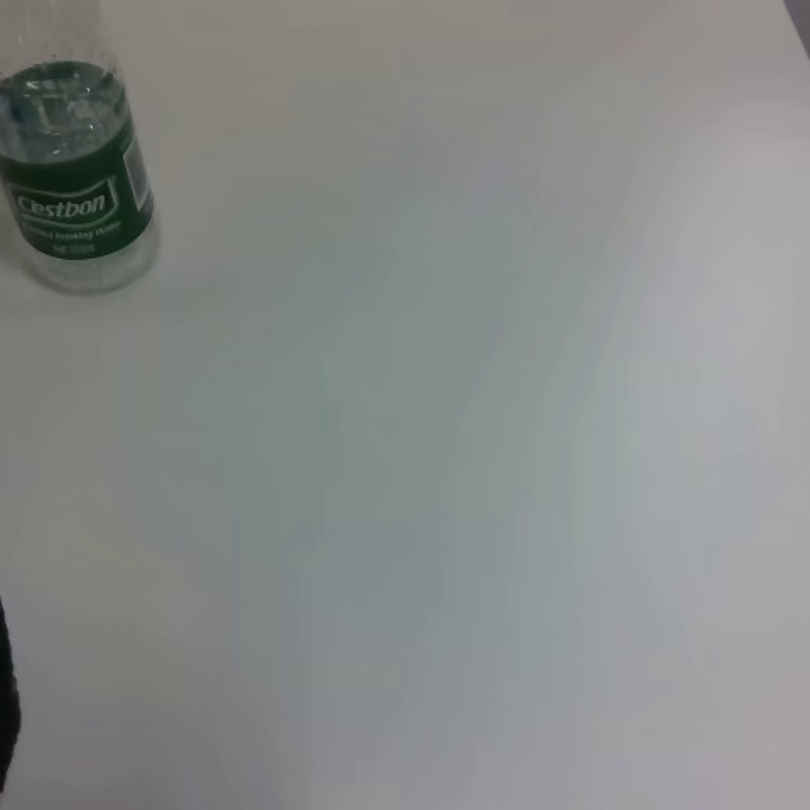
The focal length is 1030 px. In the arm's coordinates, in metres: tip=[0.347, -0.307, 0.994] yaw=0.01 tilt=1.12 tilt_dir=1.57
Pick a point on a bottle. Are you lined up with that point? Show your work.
Bottle: at (64, 161)
Where the gripper would land if lowered vertically: below the image
Gap right in the image ≈ -0.116 m
Gap up in the image ≈ 0.263 m
Image right, in the arm's axes = (cos(yaw), sin(yaw)) = (cos(0.01), sin(0.01)) = (1.000, 0.010)
Image up, in the arm's axes = (-sin(yaw), cos(yaw)) = (-0.010, 1.000)
Move = gap right × image right + gap up × image up = -0.116 × (1.000, 0.010) + 0.263 × (-0.010, 1.000) = (-0.119, 0.262) m
Target = tip + move = (0.347, -0.307) + (-0.119, 0.262) = (0.228, -0.045) m
Length of the move = √((-0.119)² + 0.262²) = 0.288 m
Lined up (within 0.02 m)? 0.288 ≥ 0.02, so no
